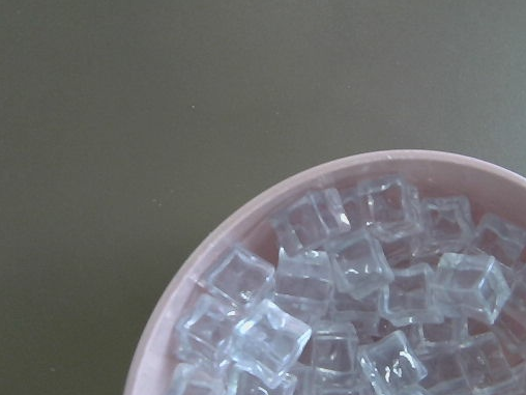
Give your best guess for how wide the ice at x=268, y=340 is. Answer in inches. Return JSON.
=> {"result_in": 1.1}
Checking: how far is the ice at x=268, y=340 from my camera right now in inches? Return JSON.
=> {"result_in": 7.7}
